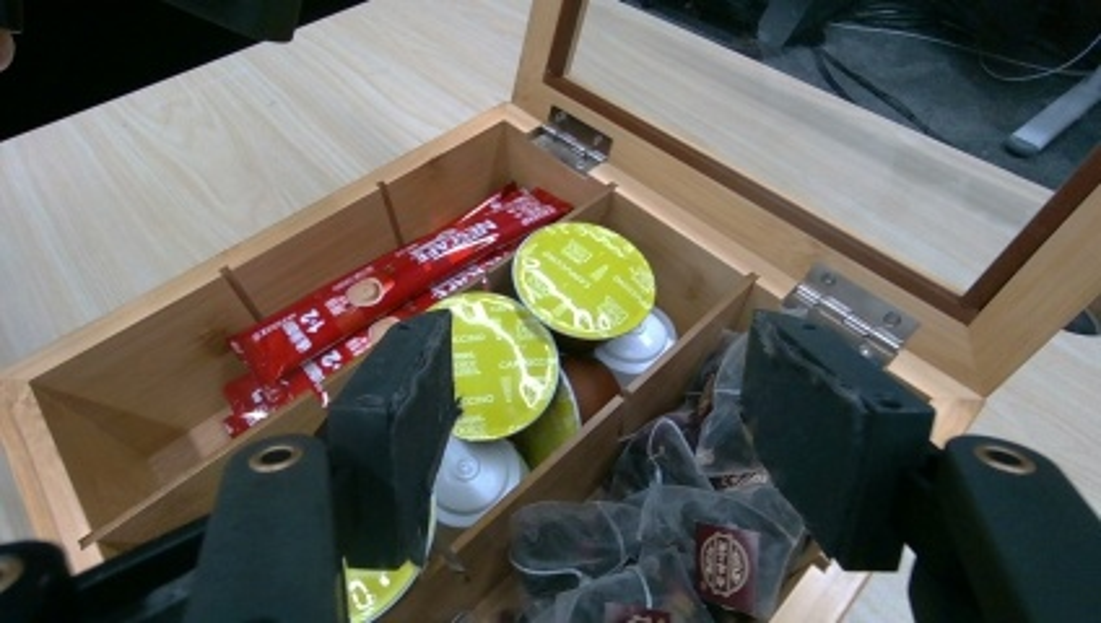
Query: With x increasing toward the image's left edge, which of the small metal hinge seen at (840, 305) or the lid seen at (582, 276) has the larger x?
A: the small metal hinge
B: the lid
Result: B
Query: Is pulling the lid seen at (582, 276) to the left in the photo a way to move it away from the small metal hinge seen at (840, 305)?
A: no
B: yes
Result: B
